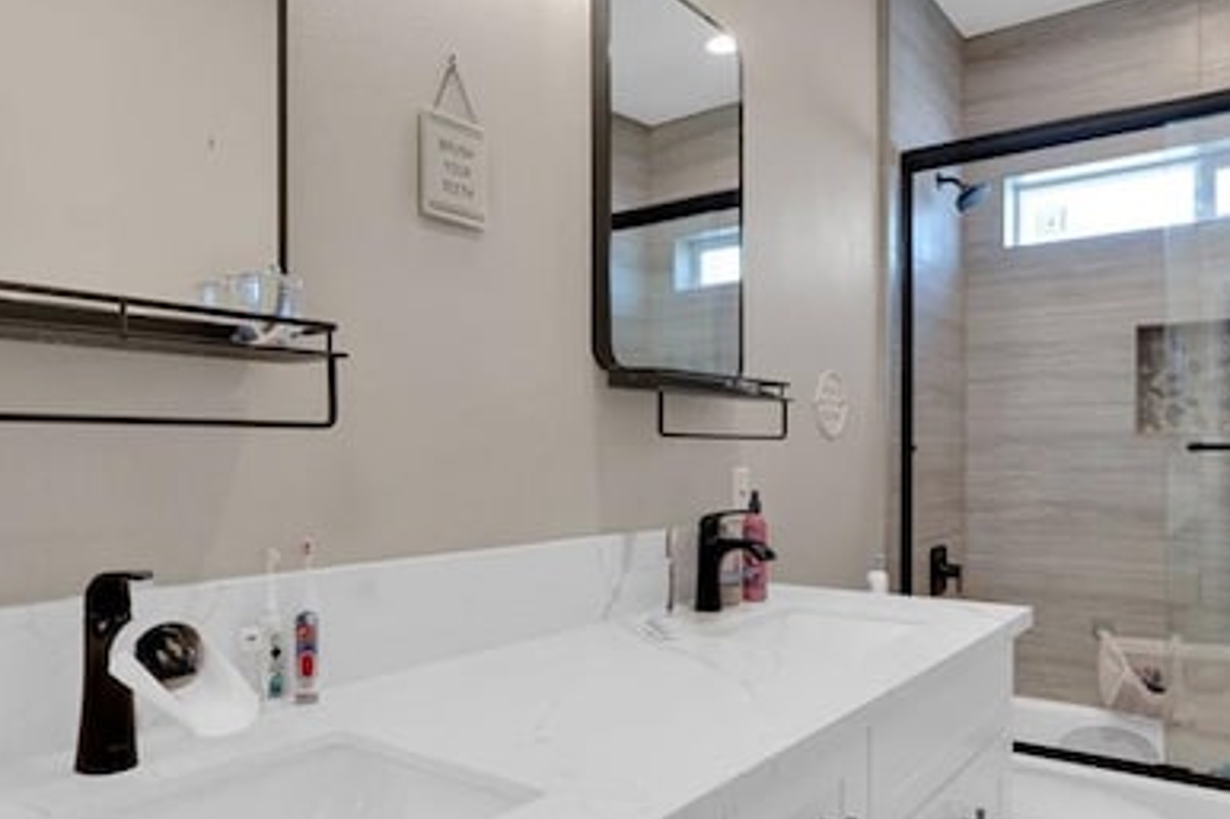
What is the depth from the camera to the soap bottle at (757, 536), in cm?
180.3
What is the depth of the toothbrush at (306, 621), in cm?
105.7
